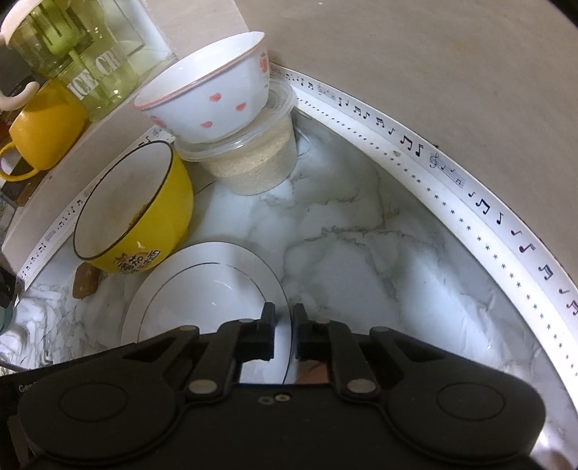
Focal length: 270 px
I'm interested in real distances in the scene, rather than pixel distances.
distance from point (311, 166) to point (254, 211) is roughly 67mm
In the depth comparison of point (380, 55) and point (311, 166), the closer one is point (380, 55).
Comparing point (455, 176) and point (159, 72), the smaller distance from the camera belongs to point (455, 176).
